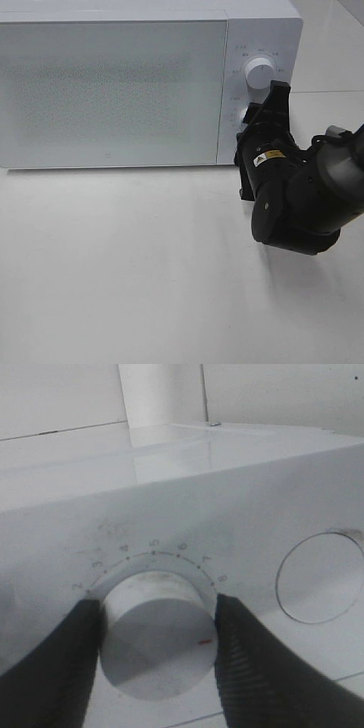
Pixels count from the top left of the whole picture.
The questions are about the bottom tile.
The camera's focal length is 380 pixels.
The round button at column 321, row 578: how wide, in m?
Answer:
In reality, the round button at column 321, row 578 is 0.036 m wide.
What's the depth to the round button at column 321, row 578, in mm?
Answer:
The depth of the round button at column 321, row 578 is 138 mm.
